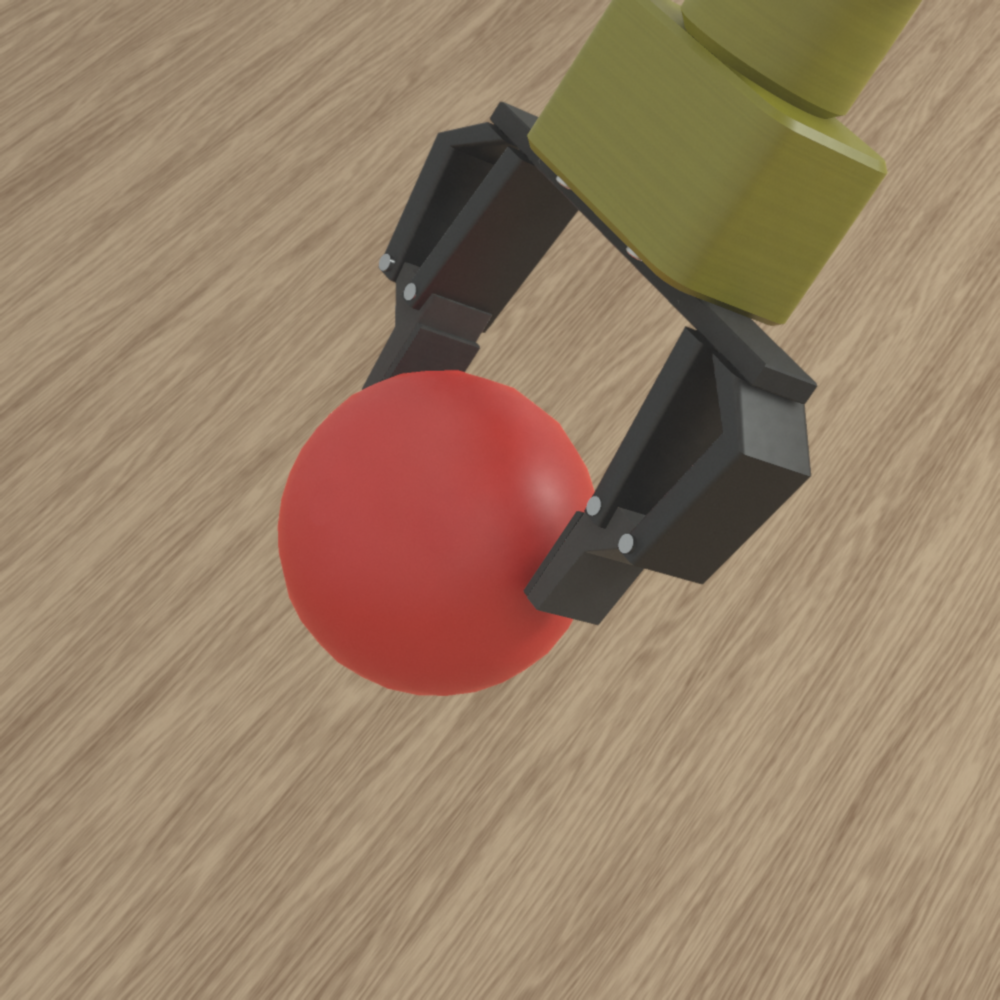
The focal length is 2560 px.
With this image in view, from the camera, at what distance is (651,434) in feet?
1.930

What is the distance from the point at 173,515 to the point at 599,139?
0.654m

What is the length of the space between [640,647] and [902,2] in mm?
585

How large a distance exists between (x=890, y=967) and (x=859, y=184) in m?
0.467

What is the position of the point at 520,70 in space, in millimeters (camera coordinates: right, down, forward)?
(13, -270, 1611)

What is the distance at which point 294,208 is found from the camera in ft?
4.831

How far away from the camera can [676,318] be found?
1366 mm

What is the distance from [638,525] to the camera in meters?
0.586

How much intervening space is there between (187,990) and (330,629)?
392 millimetres

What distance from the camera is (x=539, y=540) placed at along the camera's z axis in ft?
2.016

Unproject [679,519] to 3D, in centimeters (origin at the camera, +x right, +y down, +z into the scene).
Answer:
(4.1, 0.4, 57.8)

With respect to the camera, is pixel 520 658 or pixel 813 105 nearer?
pixel 813 105

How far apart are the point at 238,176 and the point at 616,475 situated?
0.948 metres

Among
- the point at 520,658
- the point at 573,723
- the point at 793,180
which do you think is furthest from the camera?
the point at 573,723

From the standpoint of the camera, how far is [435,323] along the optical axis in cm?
66.4

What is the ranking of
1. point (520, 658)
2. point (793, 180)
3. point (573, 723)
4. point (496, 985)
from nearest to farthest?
point (793, 180) < point (520, 658) < point (496, 985) < point (573, 723)

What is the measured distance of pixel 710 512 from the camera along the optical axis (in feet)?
1.902

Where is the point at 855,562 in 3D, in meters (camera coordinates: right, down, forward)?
(0.165, 0.029, 1.188)

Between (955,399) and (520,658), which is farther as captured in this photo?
(955,399)

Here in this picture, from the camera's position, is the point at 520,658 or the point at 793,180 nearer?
the point at 793,180

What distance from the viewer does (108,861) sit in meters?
1.036

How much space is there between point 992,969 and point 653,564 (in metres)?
0.450

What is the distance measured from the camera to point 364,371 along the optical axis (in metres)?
1.330
